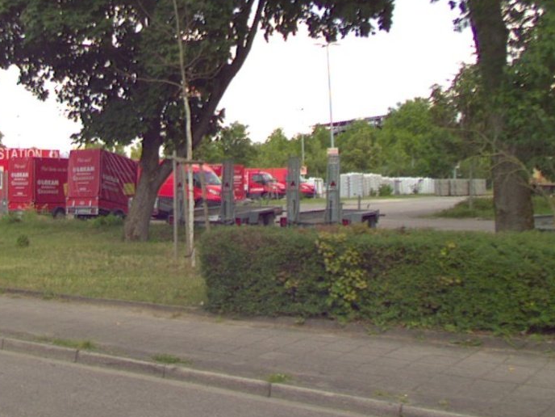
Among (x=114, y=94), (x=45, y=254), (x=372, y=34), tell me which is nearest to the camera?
(x=45, y=254)

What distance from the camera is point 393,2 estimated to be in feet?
68.1

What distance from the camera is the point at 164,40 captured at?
52.8 feet

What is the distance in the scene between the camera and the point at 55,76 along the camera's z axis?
21932mm

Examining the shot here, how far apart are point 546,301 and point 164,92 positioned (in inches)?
426

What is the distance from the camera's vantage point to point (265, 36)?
2349 cm

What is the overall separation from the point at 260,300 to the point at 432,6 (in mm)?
13498

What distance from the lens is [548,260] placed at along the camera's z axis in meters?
7.94

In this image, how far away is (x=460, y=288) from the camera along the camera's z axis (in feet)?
26.8

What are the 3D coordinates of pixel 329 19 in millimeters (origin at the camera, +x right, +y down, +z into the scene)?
(1274, -4743, 21552)

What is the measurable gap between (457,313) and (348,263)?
1084mm

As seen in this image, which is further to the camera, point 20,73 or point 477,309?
point 20,73

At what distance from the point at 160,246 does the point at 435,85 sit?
1782 cm

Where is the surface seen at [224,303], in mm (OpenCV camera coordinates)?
(-611, 1032, 9152)

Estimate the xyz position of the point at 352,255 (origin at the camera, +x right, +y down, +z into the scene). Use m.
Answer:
(0.71, 0.46, 8.49)

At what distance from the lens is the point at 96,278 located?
1296 centimetres

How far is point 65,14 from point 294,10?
23.8 ft

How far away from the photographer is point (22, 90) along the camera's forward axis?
20516mm

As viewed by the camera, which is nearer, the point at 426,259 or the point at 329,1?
the point at 426,259

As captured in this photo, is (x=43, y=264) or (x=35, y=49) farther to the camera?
(x=35, y=49)

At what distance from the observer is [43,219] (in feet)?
86.2

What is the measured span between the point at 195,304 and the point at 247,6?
39.7ft

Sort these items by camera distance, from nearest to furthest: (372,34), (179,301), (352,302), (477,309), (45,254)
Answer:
(477,309)
(352,302)
(179,301)
(45,254)
(372,34)
